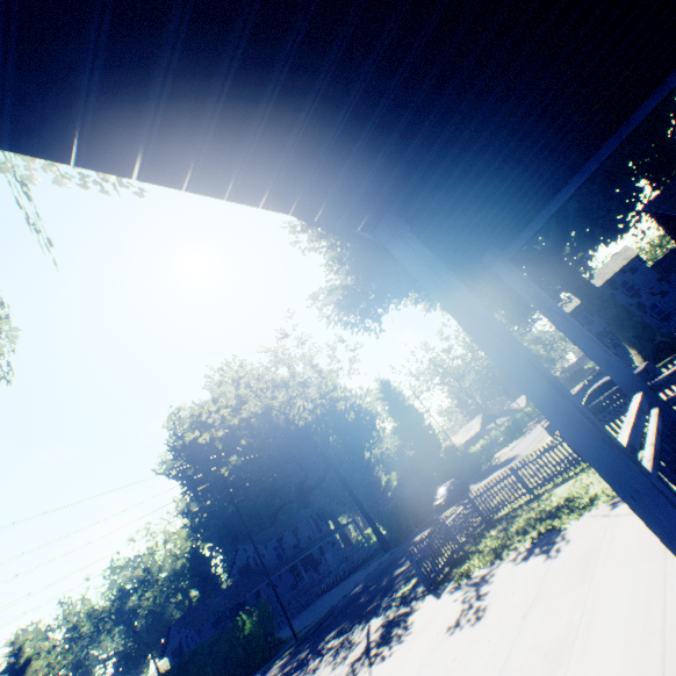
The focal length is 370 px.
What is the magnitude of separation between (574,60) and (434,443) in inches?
2052

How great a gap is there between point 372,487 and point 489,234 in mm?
78910

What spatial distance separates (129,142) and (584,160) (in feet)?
16.9

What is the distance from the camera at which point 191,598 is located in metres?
79.8

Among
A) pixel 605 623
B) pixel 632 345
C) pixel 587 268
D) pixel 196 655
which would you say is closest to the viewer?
pixel 605 623

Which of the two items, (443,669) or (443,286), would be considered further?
(443,669)

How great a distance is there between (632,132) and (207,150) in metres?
5.16

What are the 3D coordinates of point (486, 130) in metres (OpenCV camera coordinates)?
(1.24, -1.73, 3.04)

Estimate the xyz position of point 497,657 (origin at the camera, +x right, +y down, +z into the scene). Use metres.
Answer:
(2.52, 5.04, 5.91)

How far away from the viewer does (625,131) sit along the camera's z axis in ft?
14.4

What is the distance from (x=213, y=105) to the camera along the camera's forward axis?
177cm

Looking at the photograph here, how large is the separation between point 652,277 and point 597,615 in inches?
1744

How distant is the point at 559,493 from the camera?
40.1 ft

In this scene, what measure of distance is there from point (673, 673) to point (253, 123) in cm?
591

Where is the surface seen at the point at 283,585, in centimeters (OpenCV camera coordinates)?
(-629, 2898, 4425)

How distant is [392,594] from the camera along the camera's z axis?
15881 millimetres

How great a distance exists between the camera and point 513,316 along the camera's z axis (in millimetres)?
32300

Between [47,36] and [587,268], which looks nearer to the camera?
[47,36]

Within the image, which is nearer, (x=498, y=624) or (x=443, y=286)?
(x=443, y=286)

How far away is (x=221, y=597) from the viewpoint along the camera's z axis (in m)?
42.5

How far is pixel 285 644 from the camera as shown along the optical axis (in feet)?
81.3

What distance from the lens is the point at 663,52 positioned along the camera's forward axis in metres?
3.65

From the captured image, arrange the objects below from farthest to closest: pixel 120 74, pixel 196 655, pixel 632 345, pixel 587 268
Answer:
pixel 587 268 → pixel 196 655 → pixel 632 345 → pixel 120 74
